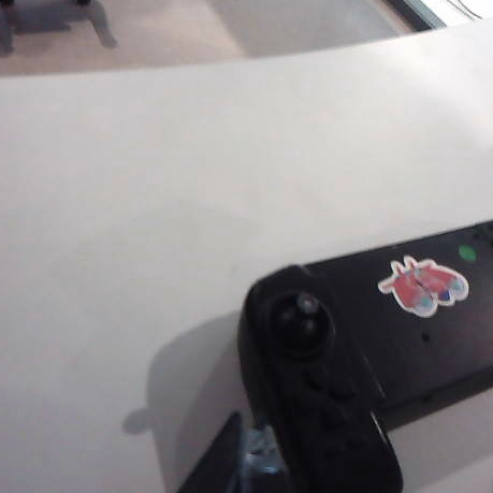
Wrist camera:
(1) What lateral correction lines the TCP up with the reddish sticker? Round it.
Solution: right 8 centimetres
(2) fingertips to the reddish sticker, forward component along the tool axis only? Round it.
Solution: roughly 15 centimetres
